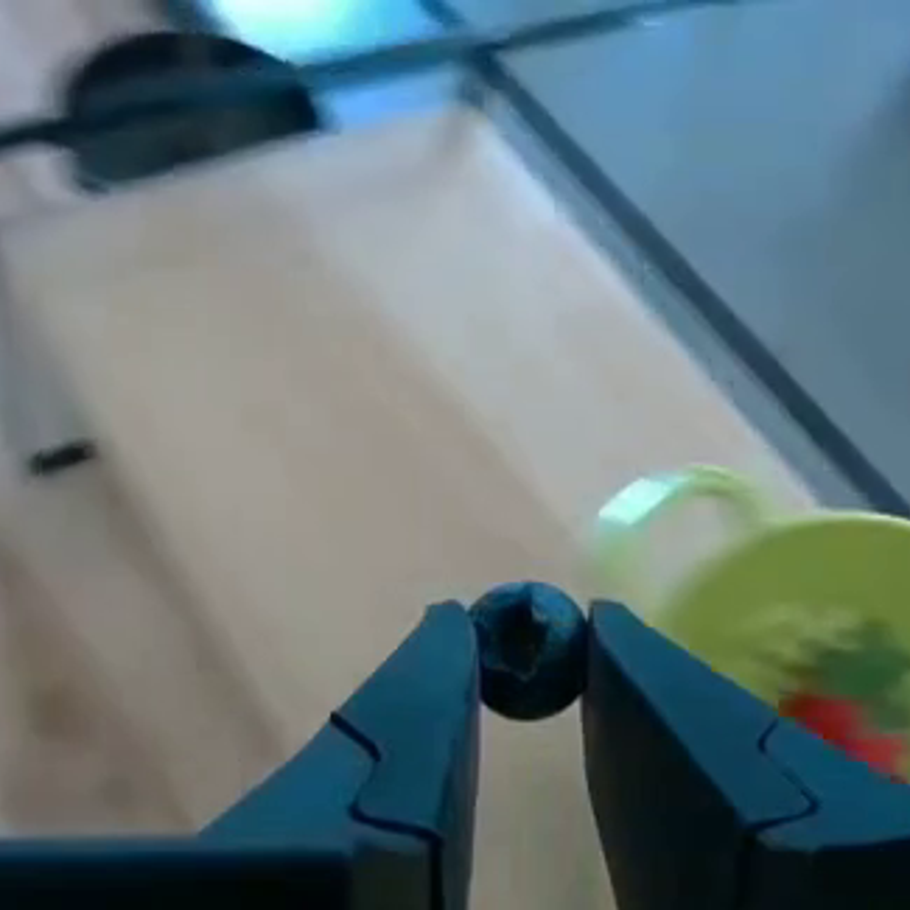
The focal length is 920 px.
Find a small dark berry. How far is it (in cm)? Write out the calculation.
Position in the image: (530, 645)
Endpoints: (526, 584), (541, 718)
Apparent size = sqrt((541 - 526)^2 + (718 - 584)^2) = 135 px
True size: about 1.5 cm
Depth = focal length * true size / apparent size = 920 * 1.5 / 135 = 10.2 cm
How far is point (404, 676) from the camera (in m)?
0.086
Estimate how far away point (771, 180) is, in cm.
209.2
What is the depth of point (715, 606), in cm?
22.2
